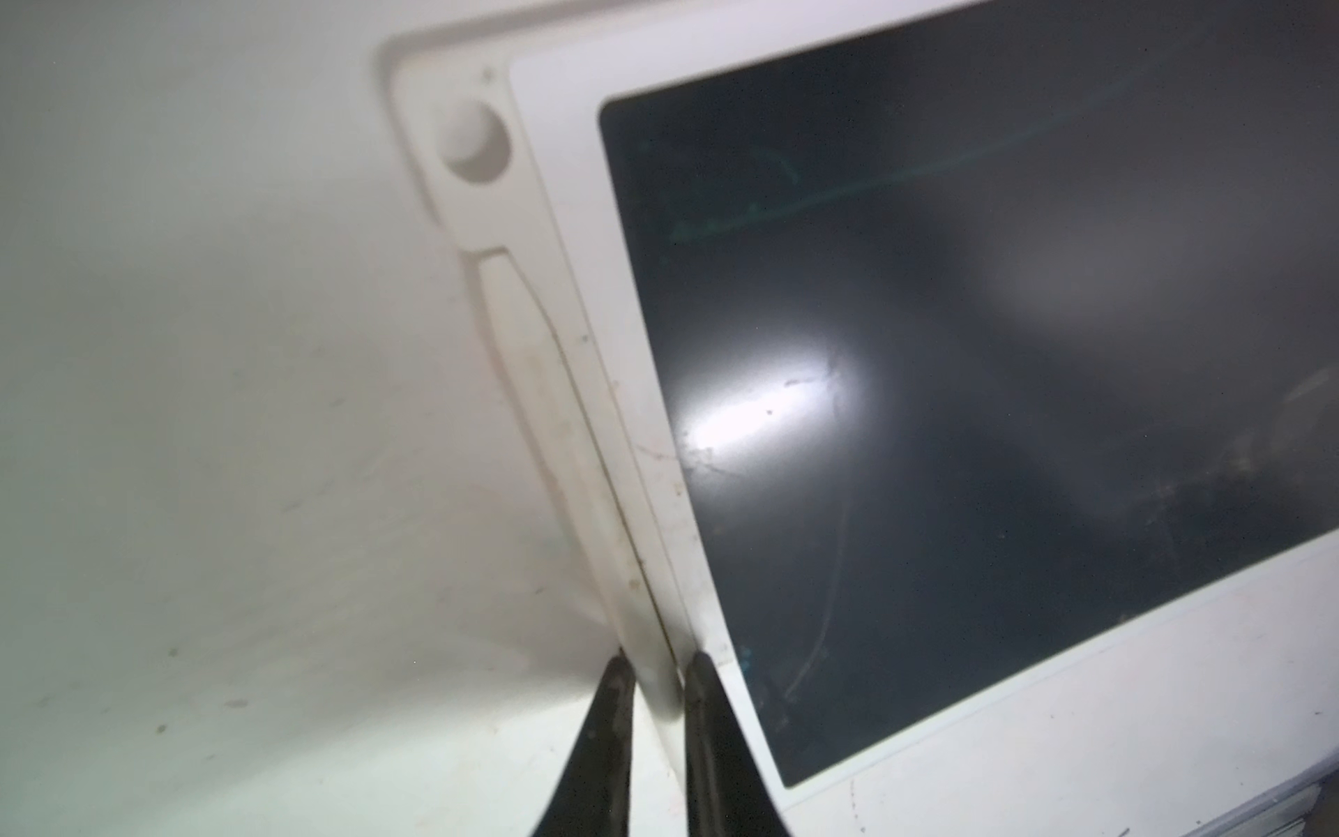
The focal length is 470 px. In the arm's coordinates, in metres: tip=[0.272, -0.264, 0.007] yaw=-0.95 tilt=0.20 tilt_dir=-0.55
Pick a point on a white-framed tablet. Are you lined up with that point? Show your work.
White-framed tablet: pixel (1137, 734)
Going straight down, the gripper lands at: (662, 678)
Offset right in the image: about 0.153 m
Offset up in the image: about -0.063 m
Image right, in the arm's axes = (cos(yaw), sin(yaw)) = (cos(-0.95), sin(-0.95)) = (0.582, -0.813)
Image up, in the arm's axes = (-sin(yaw), cos(yaw)) = (0.813, 0.582)
Move = offset right * image right + offset up * image up = 0.153 * (0.582, -0.813) + (-0.063) * (0.813, 0.582) = (0.038, -0.161) m
Goal = tip + move = (0.272, -0.264) + (0.038, -0.161) = (0.310, -0.425) m
Distance to move = sqrt(0.038^2 + (-0.161)^2) = 0.165 m
Lined up (within 0.02 m)? 0.165 >= 0.02, so no
